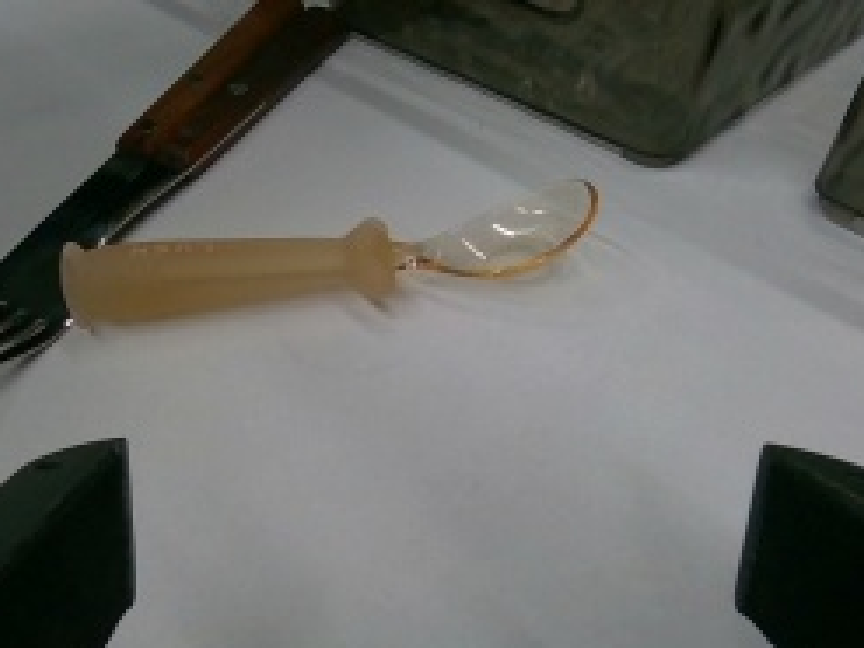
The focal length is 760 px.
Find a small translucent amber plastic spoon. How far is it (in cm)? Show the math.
Pixel: (131, 281)
Opposite edges: (64, 294), (588, 225)
Size in the image = √((588 - 64)² + (294 - 225)²) = 529 px
True size ≈ 13.2 cm
Distance = focal length × true size / size in the image = 760 × 13.2 / 529 = 19.0 cm
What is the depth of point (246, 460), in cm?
16.0
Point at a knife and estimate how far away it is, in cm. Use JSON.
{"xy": [285, 36], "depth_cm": 25.8}
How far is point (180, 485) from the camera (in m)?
0.158
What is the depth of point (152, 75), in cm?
27.4
